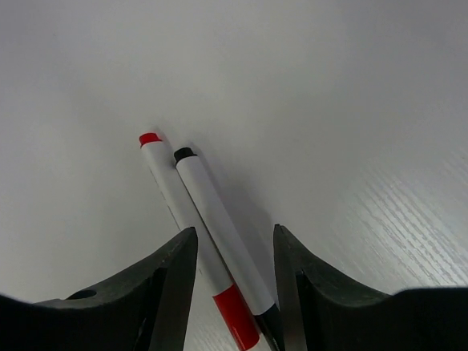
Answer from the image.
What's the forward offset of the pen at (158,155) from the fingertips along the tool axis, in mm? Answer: approx. 41 mm
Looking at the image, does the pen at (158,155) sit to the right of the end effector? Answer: no
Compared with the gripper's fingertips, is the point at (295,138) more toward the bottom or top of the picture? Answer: top
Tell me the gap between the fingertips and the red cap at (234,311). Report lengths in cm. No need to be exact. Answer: approx. 4 cm
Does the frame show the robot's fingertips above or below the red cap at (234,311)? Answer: above
